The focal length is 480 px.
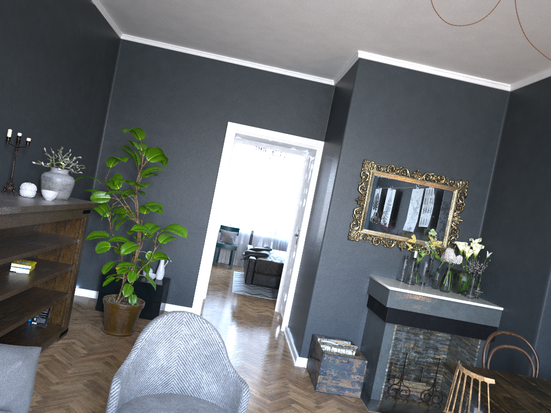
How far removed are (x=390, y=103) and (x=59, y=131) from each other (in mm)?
3013

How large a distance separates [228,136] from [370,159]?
5.84ft

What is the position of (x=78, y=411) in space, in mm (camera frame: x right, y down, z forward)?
(-1188, 1191, 2883)

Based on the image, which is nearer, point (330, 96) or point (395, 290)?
point (395, 290)

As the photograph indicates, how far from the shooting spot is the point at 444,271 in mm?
4591

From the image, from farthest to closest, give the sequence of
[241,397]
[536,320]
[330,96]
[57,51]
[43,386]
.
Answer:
[330,96], [57,51], [536,320], [43,386], [241,397]

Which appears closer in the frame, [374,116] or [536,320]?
[536,320]

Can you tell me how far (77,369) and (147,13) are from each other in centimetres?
323

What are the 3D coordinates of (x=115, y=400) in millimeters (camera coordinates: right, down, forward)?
(-695, 812, 2079)

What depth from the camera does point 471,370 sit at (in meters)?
2.80

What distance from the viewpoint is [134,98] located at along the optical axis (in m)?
5.42

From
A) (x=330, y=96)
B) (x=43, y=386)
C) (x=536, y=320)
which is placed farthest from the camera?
(x=330, y=96)

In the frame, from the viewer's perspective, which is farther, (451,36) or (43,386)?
(451,36)

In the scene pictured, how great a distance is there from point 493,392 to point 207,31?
13.0ft

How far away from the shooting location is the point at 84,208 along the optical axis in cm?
392

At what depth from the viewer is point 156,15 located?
4540 millimetres

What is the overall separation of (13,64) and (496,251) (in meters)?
4.12

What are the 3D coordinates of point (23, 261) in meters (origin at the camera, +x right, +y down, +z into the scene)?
(-1.88, 0.35, 3.56)

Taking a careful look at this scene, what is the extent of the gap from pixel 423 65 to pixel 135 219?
3.05 meters

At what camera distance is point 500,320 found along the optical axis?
13.2 ft

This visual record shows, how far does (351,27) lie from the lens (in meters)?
3.91

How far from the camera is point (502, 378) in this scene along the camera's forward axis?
9.05 ft

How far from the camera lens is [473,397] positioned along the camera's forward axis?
13.4ft
